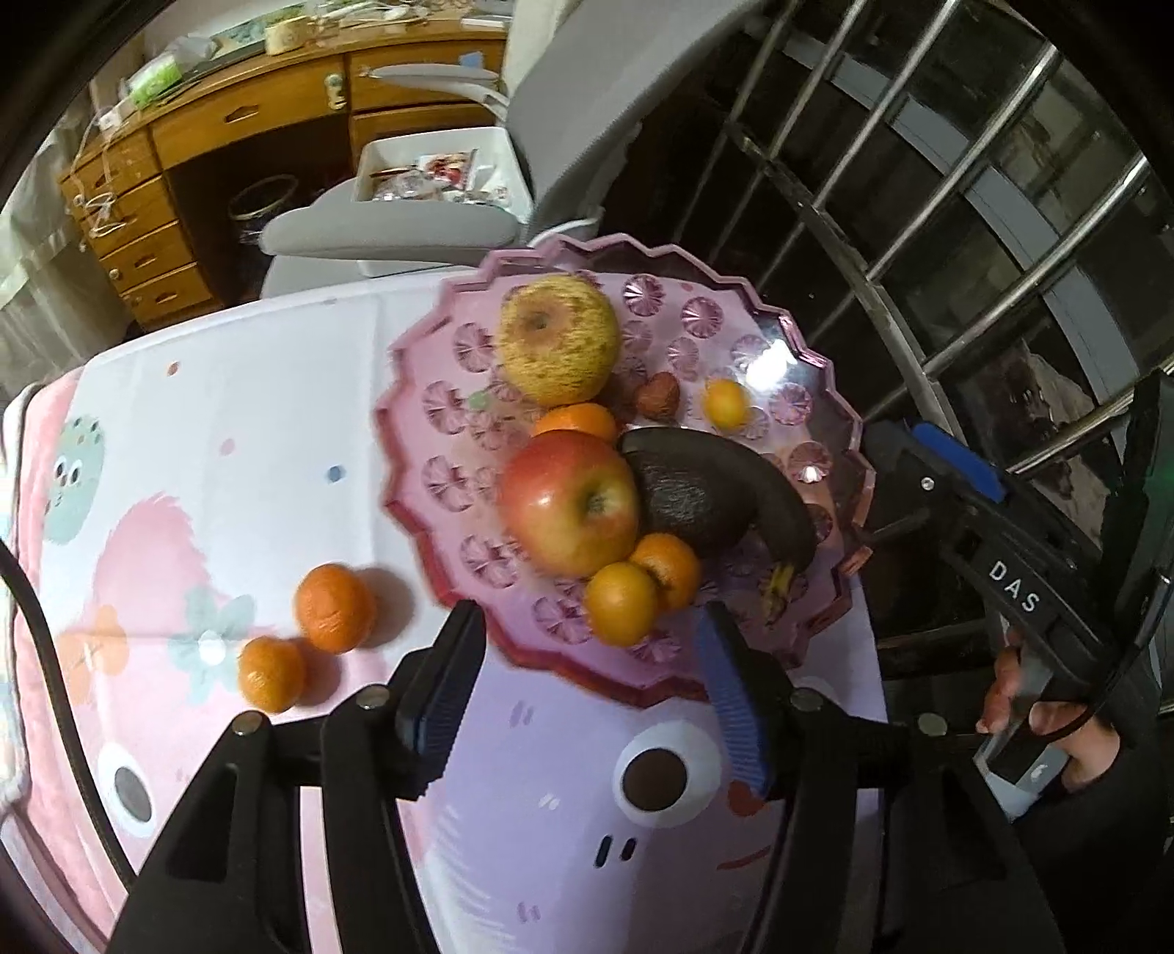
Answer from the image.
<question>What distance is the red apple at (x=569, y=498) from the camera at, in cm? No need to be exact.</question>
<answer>about 19 cm</answer>
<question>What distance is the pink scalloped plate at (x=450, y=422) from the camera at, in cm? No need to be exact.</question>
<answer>about 23 cm</answer>
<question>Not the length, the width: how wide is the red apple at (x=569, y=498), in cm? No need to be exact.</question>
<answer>about 6 cm</answer>
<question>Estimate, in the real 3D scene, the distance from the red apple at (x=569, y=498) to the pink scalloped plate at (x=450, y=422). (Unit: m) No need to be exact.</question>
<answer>about 0.08 m</answer>
